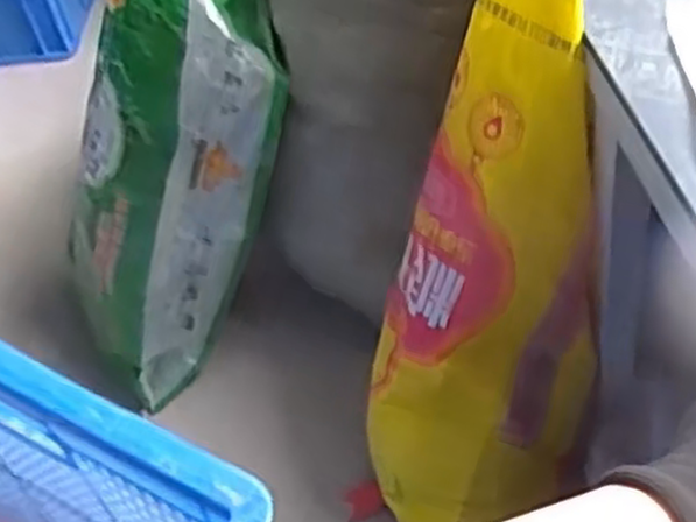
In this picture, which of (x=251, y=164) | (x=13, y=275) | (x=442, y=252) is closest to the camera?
(x=442, y=252)

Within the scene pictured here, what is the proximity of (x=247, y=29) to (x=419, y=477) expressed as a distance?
53.9cm

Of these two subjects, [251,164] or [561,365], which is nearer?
[561,365]

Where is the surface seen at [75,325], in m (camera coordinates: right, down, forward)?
(-0.368, 0.093, 1.370)

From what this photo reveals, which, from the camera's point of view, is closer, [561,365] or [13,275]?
[561,365]

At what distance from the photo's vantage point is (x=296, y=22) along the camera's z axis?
107.3 cm

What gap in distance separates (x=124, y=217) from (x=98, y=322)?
18.1cm

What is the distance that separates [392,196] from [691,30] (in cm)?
44.5

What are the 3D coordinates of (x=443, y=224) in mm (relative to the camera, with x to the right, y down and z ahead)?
(95, -36, 902)

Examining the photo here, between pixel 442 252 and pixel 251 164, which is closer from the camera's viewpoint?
pixel 442 252

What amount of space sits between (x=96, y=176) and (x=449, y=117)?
51.8 cm

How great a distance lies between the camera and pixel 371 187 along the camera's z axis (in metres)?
1.107

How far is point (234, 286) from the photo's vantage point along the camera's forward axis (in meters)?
1.235

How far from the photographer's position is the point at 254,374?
123.5cm

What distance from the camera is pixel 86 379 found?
138.5cm

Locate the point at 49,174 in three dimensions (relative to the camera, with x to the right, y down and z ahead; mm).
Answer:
(-487, -142, 1684)

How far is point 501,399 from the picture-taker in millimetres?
930

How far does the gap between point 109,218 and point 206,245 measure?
0.437 ft

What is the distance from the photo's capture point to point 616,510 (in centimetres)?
34.4

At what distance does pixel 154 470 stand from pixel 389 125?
0.555m

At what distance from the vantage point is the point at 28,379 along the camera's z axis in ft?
2.265

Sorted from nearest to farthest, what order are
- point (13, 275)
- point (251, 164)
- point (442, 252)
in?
point (442, 252), point (251, 164), point (13, 275)

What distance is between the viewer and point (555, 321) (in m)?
0.895
